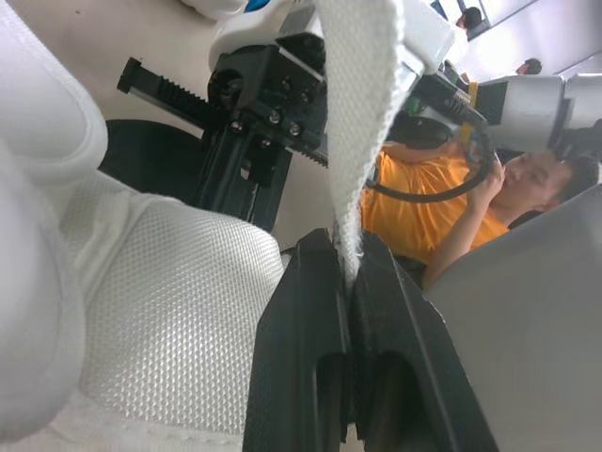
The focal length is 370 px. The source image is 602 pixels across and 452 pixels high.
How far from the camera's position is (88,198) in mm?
106

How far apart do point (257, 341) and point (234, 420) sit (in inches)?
1.75

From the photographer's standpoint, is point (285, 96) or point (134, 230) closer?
point (134, 230)

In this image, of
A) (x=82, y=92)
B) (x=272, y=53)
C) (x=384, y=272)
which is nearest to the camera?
(x=384, y=272)

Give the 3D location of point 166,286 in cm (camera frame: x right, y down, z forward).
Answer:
(-3.8, 1.7, 10.2)

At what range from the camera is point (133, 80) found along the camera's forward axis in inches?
6.25

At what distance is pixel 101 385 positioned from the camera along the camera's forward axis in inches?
3.17

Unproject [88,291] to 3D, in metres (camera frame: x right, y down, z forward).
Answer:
(-0.053, 0.017, 0.091)

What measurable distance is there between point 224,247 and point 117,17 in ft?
0.622

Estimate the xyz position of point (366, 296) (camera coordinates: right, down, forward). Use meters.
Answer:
(0.011, 0.012, 0.064)

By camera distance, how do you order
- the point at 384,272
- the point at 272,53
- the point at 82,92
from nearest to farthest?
1. the point at 384,272
2. the point at 82,92
3. the point at 272,53

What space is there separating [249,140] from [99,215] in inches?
2.95

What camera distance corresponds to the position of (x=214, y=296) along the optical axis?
110 millimetres

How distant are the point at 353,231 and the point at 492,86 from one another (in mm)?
313

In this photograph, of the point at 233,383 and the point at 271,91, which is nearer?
the point at 233,383

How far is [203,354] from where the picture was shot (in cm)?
9.8

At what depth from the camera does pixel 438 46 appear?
11.9cm

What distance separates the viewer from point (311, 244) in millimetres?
80

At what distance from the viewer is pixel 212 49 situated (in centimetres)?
17.0

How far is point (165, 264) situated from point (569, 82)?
0.353 meters

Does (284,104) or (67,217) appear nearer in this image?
(67,217)

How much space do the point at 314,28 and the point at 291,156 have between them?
59 millimetres

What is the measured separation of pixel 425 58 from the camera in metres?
0.119
